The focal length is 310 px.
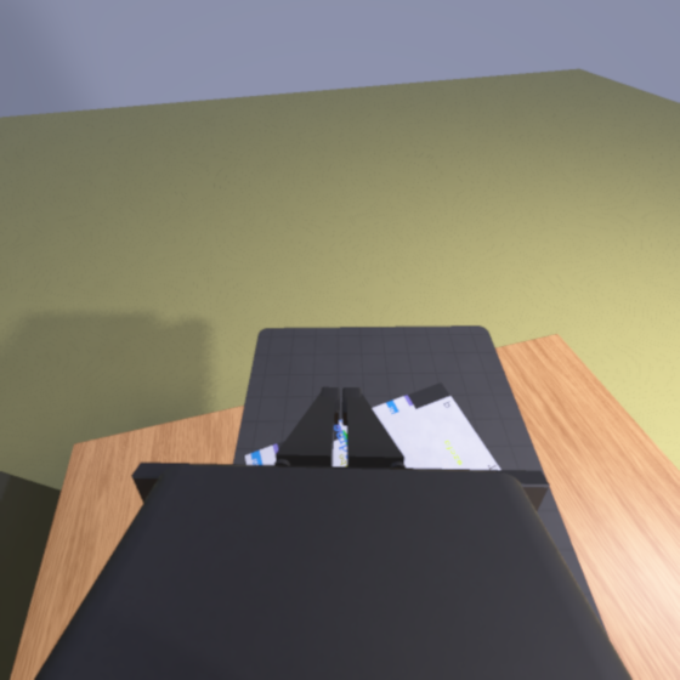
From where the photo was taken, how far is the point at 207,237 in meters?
1.881

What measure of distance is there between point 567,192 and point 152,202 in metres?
2.907

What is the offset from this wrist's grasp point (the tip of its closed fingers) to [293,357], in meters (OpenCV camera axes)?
(-0.076, 0.003, 0.355)

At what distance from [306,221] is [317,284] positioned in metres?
0.602

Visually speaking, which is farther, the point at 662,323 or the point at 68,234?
the point at 68,234

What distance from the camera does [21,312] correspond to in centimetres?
150.7

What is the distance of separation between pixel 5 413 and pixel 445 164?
9.823 ft

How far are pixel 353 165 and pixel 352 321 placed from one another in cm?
164.6

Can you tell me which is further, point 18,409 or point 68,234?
point 68,234

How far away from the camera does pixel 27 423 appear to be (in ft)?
3.802

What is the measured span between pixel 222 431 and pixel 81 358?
132.2 centimetres

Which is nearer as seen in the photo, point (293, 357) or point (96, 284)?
point (293, 357)

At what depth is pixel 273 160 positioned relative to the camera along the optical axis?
253.2 cm

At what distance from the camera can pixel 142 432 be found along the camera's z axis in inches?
16.64

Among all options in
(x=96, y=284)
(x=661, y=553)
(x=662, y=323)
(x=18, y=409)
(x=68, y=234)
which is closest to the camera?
(x=661, y=553)

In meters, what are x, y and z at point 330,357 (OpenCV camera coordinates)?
(-0.015, 0.028, 0.497)

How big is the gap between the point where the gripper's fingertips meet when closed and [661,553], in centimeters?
44.9

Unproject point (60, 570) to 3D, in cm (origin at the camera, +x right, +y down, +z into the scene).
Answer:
(-29.9, 24.6, 33.1)

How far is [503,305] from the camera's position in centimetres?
151.5

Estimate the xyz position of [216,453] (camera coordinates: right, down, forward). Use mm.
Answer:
(-161, 149, 405)

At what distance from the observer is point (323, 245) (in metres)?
1.821

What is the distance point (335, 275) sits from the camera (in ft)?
5.450

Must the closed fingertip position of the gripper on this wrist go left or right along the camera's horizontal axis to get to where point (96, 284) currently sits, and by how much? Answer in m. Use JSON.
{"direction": "left", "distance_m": 1.281}

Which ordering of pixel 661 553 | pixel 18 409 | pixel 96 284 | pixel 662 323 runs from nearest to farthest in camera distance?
1. pixel 661 553
2. pixel 18 409
3. pixel 662 323
4. pixel 96 284

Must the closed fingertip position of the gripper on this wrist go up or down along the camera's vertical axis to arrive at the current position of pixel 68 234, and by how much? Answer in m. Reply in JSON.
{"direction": "up", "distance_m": 0.672}

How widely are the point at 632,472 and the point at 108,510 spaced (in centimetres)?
63.9

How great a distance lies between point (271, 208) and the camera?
2082mm
